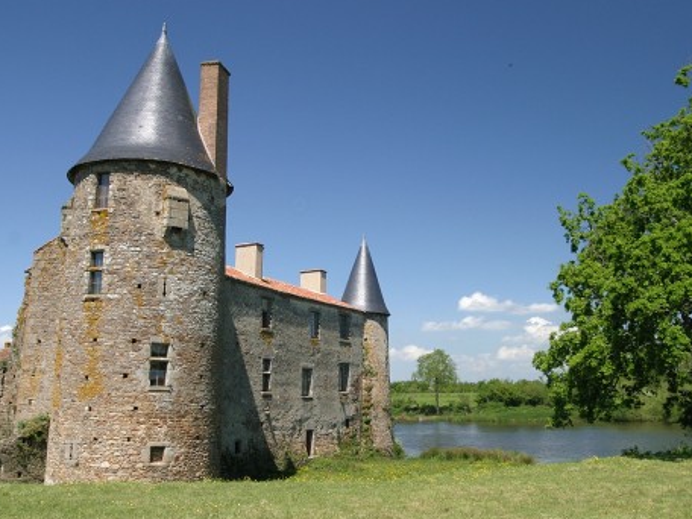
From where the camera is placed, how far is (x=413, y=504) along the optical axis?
13064 mm

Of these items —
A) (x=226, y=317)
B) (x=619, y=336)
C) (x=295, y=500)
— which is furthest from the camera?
(x=226, y=317)

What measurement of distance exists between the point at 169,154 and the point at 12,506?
10553 mm

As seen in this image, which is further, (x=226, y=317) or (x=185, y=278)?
(x=226, y=317)

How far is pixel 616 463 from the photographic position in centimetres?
1779

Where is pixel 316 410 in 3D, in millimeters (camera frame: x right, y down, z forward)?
(-1304, 6702, 30708)

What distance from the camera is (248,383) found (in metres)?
26.2

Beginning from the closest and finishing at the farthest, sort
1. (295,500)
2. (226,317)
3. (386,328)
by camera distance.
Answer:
(295,500)
(226,317)
(386,328)

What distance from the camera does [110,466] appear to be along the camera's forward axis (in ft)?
61.8

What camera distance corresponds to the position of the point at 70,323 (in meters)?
20.1

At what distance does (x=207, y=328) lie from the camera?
20712 mm

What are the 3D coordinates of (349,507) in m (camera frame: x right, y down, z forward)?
(0.08, 4.62, 12.90)

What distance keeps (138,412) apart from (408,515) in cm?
999

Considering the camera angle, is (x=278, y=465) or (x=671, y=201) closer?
(x=671, y=201)

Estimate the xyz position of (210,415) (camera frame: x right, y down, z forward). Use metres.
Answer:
(-4.01, 4.59, 20.58)

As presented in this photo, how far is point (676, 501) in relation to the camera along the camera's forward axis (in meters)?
12.2

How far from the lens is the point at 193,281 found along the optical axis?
20509 mm

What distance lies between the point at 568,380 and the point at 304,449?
44.1ft

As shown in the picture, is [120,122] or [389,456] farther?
[389,456]

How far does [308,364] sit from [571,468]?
14851mm

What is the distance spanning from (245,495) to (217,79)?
13.7m

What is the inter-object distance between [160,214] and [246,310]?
7296mm

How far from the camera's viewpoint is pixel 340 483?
18204 millimetres
